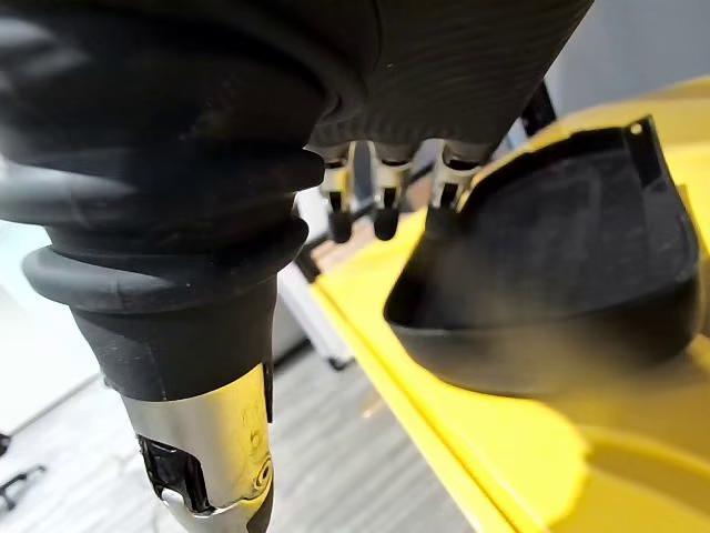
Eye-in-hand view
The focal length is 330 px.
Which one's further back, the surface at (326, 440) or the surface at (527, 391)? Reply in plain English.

The surface at (326, 440), by depth.

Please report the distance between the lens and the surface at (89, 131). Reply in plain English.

That's 4.1 cm.

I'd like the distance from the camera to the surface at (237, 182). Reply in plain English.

Its depth is about 4.9 cm.

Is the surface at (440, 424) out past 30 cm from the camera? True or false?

false

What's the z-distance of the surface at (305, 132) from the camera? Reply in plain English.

5.9 cm, roughly.

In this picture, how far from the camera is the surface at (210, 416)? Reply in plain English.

Roughly 6.9 cm from the viewpoint.

